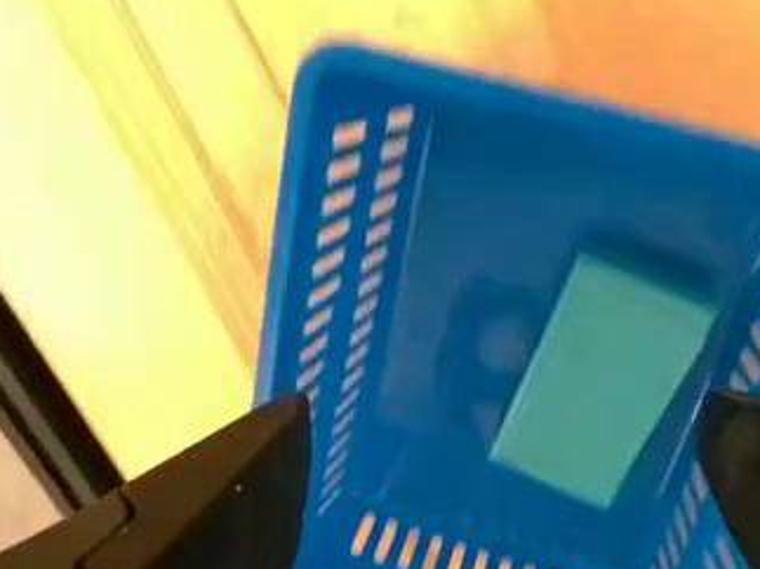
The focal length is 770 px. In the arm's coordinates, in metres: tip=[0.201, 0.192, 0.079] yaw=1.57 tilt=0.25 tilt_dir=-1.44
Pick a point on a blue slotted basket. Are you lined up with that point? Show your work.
Blue slotted basket: at (380, 351)
Spot straight below the gripper: (571, 259)
Error right in the image ≈ -0.051 m
Error up in the image ≈ -0.035 m
Image right, in the arm's axes = (cos(yaw), sin(yaw)) = (cos(1.57), sin(1.57)) = (0.001, 1.000)
Image up, in the arm's axes = (-sin(yaw), cos(yaw)) = (-1.000, 0.001)
Move = error right × image right + error up × image up = -0.051 × (0.001, 1.000) + (-0.035) × (-1.000, 0.001) = (0.035, -0.051) m
Goal = tip + move = (0.201, 0.192) + (0.035, -0.051) = (0.236, 0.141) m
Distance to move = √(0.035² + (-0.051)²) = 0.062 m
Lined up (within 0.02 m)? 0.062 ≥ 0.02, so no
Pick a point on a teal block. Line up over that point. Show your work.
Teal block: at (601, 377)
Spot straight below the gripper: (571, 259)
Error right in the image ≈ 0.009 m
Error up in the image ≈ -0.028 m
Image right, in the arm's axes = (cos(yaw), sin(yaw)) = (cos(1.57), sin(1.57)) = (0.001, 1.000)
Image up, in the arm's axes = (-sin(yaw), cos(yaw)) = (-1.000, 0.001)
Move = error right × image right + error up × image up = 0.009 × (0.001, 1.000) + (-0.028) × (-1.000, 0.001) = (0.028, 0.009) m
Goal = tip + move = (0.201, 0.192) + (0.028, 0.009) = (0.229, 0.201) m
Distance to move = √(0.028² + 0.009²) = 0.029 m
Lined up already (within 0.02 m)? 0.029 ≥ 0.02, so no
